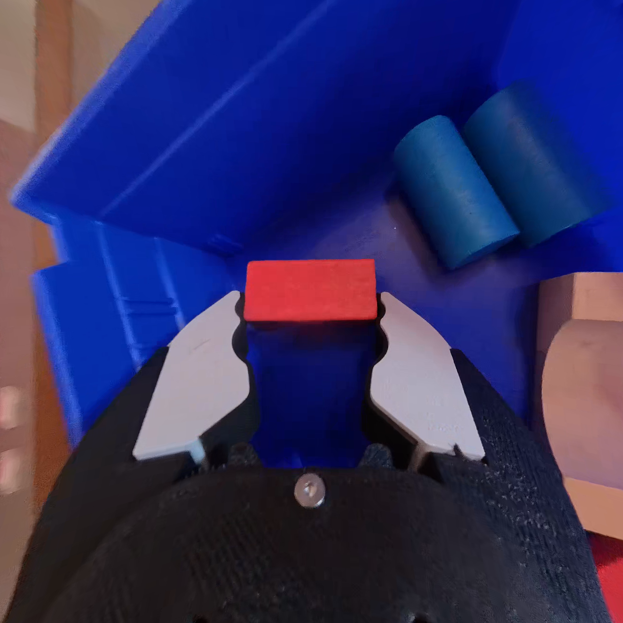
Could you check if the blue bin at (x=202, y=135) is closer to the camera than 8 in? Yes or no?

yes

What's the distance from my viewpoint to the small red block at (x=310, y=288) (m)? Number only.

0.118

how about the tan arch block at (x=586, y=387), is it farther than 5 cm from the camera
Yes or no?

yes

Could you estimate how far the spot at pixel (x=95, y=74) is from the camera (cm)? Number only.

24.7

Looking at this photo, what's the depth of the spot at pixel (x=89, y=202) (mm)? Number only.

113

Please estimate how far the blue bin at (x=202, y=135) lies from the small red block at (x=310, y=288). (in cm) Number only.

7.5

